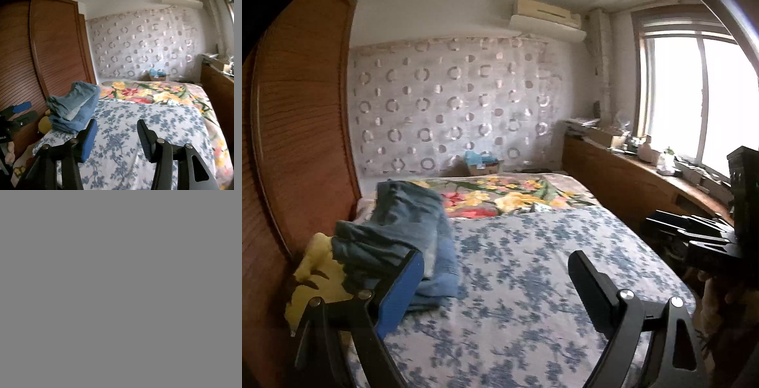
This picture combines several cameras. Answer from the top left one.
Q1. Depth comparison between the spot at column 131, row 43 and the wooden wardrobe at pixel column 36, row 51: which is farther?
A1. the spot at column 131, row 43

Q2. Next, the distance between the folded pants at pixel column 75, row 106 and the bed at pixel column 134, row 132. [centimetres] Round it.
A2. 28 cm

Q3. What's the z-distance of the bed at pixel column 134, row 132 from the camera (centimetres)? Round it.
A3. 39 cm

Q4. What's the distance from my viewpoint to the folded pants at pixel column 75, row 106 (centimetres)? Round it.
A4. 44 cm

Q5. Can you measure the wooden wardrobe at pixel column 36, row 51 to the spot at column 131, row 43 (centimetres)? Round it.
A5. 162 cm

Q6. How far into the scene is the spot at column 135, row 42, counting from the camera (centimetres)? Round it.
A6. 176 cm

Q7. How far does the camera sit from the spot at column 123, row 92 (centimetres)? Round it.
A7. 123 cm

